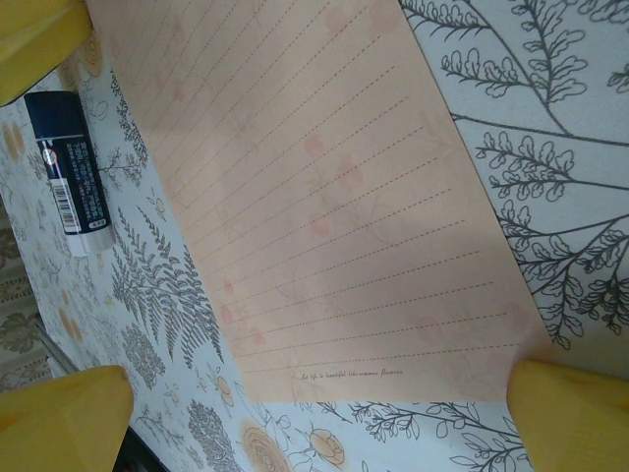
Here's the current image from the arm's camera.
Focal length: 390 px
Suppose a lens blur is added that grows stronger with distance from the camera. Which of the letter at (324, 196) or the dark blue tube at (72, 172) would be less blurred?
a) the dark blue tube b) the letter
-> b
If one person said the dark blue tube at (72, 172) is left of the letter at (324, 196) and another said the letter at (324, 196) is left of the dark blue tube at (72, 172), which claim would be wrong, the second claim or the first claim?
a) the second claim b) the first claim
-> a
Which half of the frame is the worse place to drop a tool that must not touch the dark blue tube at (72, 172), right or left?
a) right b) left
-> b
